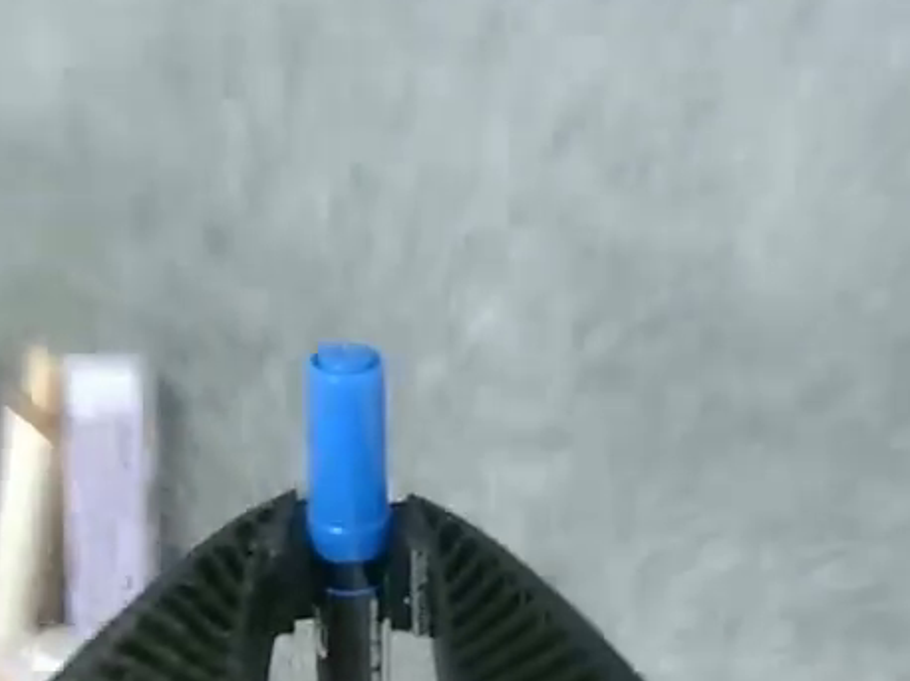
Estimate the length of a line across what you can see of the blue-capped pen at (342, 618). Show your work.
True span ≈ 1.0 cm
Opposite edges: (316, 618), (388, 618)
Span in pixels = 388 − 316 = 72 px
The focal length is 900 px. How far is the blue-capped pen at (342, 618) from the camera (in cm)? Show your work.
Depth = focal length × true span ÷ span in pixels = 900 × 1.0 ÷ 72 = 12.5 cm
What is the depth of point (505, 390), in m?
0.193
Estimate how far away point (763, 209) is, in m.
0.189
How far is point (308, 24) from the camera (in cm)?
18.3
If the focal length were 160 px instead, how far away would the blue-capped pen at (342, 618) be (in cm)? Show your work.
Depth = focal length × true span ÷ span in pixels = 160 × 1.0 ÷ 72 = 2.2 cm
